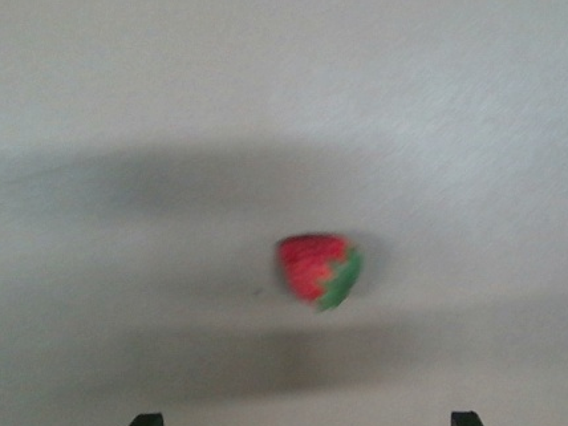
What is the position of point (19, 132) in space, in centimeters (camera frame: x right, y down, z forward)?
(-11.5, -3.5, 24.0)

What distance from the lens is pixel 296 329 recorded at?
240mm

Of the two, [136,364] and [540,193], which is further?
[136,364]

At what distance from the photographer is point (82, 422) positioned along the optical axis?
9.93 inches

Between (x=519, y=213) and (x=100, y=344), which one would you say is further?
(x=100, y=344)

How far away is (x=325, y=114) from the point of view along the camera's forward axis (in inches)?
9.00

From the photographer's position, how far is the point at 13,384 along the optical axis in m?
0.252

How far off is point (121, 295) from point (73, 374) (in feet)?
0.150

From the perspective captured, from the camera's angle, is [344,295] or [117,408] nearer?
[344,295]

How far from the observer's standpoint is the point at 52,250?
24.4cm

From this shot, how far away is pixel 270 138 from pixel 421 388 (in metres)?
0.137

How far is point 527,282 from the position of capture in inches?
9.02

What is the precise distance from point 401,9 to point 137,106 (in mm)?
123

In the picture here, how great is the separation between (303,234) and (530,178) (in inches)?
4.21

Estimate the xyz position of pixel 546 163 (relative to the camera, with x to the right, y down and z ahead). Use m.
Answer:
(0.119, -0.023, 0.223)

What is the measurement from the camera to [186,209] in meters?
0.238

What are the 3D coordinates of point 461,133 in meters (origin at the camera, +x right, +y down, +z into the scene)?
(0.080, -0.036, 0.225)

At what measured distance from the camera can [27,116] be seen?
23.9 cm

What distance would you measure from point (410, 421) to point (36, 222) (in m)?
0.197

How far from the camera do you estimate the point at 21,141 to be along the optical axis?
9.45 inches
